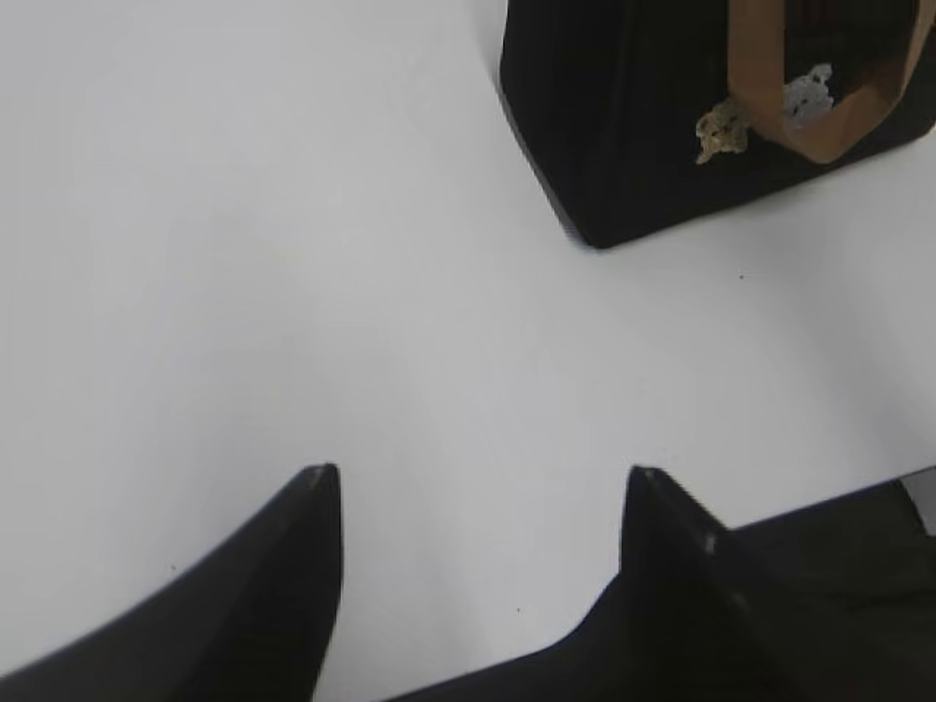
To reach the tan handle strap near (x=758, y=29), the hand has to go right.
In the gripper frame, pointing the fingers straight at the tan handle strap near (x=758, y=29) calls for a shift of 11.2 cm to the right and 8.4 cm up.
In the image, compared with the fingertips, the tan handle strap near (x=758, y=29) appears higher.
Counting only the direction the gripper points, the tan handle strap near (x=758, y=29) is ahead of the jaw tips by 21.6 cm.
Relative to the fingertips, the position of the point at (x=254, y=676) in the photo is lower.
